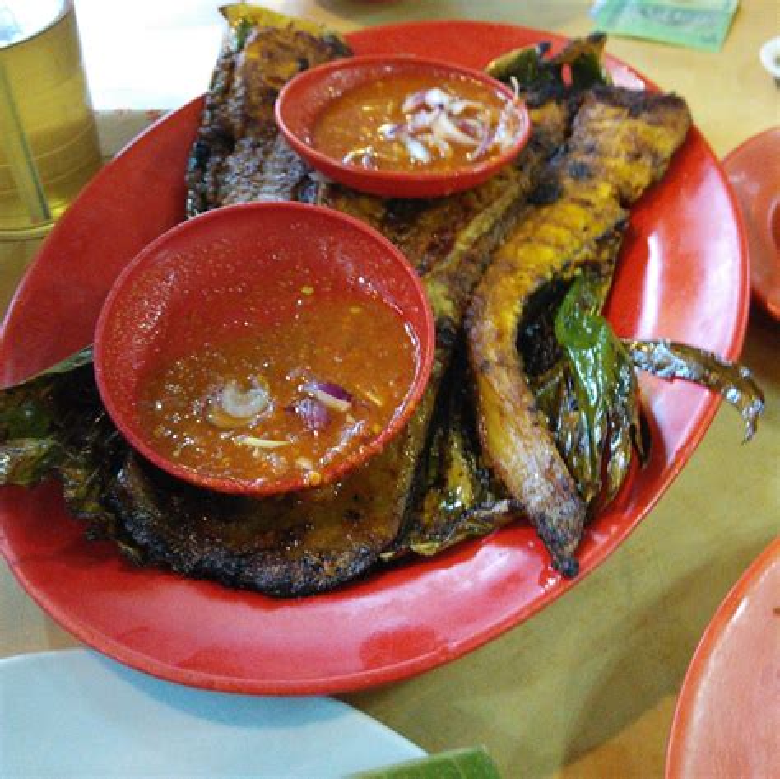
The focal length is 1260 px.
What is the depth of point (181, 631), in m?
0.361
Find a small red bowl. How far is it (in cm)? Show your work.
Position in the image: (218, 298)
Endpoints: (96, 351), (408, 265)
Span in the image = √((408 - 96)² + (351 - 265)²) = 324 px
True span ≈ 10.7 cm
Depth = focal length × true span / span in the image = 1260 × 10.7 / 324 = 41.6 cm
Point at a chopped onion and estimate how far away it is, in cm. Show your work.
Position in the image: (237, 405)
Endpoints: (208, 417), (267, 392)
Span in the image = √((267 - 208)² + (417 - 392)²) = 64 px
True span ≈ 2.0 cm
Depth = focal length × true span / span in the image = 1260 × 2.0 / 64 = 39.4 cm
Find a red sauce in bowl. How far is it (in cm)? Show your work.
Position in the image: (283, 391)
Endpoints: (148, 437), (415, 345)
Span in the image = √((415 - 148)² + (437 - 345)²) = 282 px
True span ≈ 8.8 cm
Depth = focal length × true span / span in the image = 1260 × 8.8 / 282 = 39.3 cm
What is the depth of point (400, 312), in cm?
41.2
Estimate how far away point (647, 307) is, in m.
0.457
